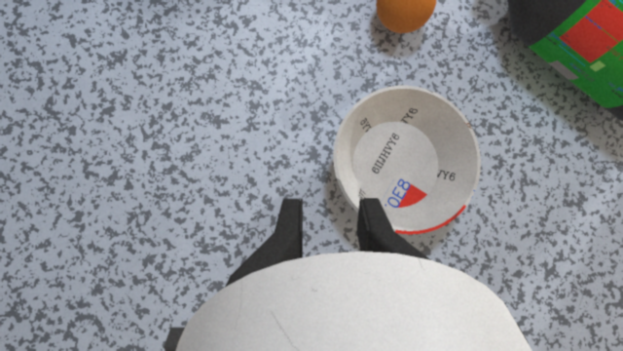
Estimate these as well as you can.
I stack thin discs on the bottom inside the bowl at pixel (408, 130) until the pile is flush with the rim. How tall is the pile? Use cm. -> 2.4 cm
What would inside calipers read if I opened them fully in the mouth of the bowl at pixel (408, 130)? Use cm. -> 8.9 cm
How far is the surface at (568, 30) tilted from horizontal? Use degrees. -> 66 degrees
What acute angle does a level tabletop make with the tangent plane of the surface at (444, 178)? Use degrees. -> 58 degrees
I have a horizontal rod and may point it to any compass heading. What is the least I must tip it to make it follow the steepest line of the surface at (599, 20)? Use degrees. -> 43 degrees
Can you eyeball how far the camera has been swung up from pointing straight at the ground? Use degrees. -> 8 degrees
